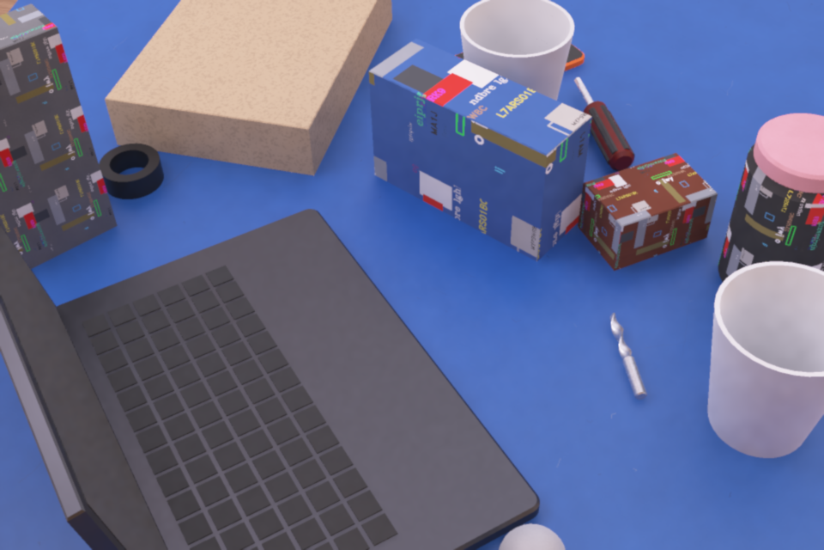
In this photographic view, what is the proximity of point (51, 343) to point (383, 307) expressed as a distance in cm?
23.9

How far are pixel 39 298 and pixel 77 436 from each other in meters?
0.19

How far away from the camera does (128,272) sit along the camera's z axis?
2.618 ft

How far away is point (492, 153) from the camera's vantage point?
0.76m

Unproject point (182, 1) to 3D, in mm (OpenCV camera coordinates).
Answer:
(-215, -256, 977)

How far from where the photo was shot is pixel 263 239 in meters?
0.80

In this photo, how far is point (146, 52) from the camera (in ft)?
3.01

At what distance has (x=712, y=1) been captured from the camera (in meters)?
1.05

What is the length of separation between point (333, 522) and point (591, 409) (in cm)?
19.1

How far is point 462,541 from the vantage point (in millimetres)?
618

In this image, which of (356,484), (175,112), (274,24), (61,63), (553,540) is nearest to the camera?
(553,540)

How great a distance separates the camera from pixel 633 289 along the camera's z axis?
2.544 feet

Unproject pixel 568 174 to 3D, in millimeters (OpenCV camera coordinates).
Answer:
(115, -74, 767)

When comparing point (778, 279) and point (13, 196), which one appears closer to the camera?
point (778, 279)

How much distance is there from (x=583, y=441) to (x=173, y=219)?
0.37 metres

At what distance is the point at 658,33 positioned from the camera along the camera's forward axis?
1.01 meters

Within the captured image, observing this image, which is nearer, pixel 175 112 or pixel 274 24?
pixel 175 112
